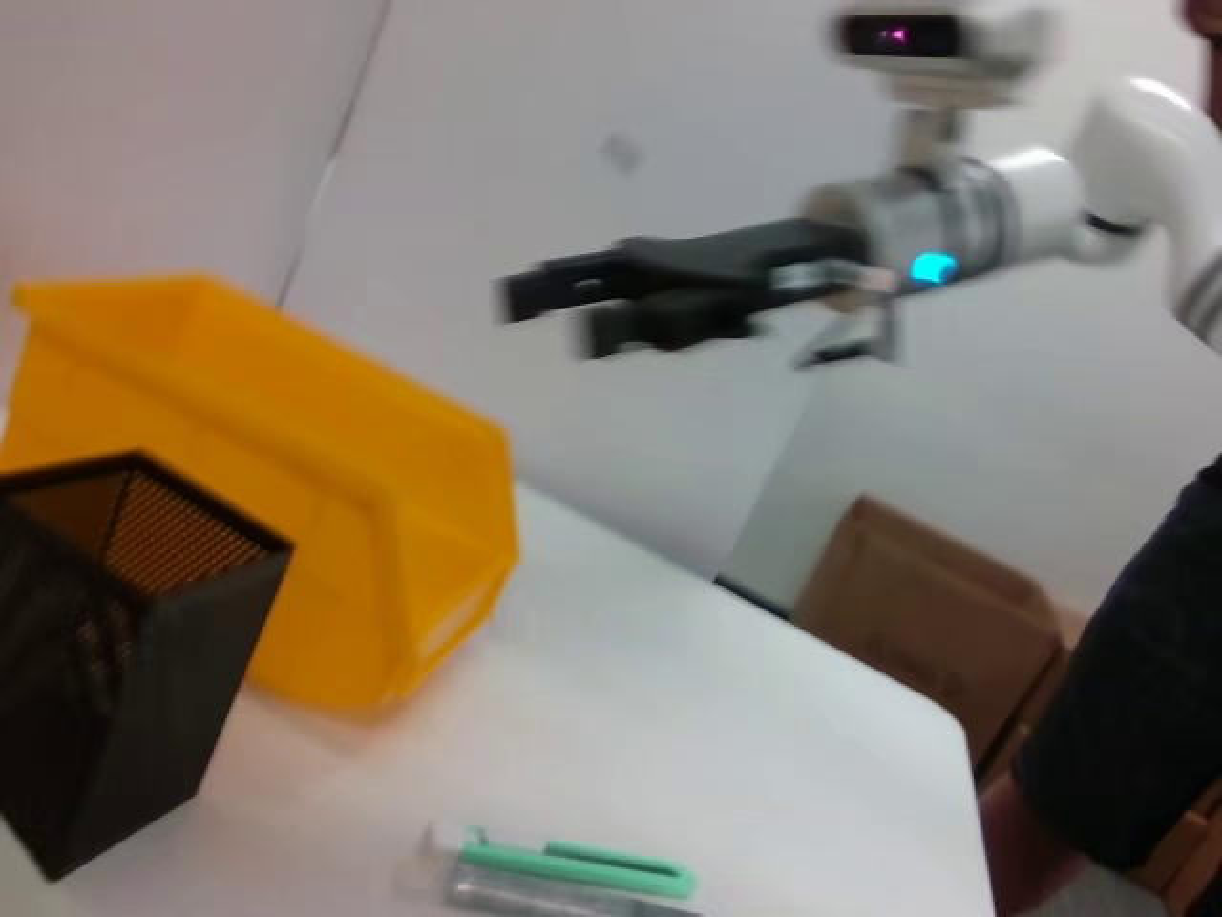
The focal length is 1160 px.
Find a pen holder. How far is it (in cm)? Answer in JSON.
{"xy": [111, 749], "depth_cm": 35.6}
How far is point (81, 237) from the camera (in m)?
0.634
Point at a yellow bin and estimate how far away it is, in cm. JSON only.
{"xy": [287, 457], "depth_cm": 46.2}
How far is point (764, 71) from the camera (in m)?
0.799
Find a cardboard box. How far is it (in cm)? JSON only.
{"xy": [909, 600], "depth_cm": 247.5}
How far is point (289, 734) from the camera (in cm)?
48.3
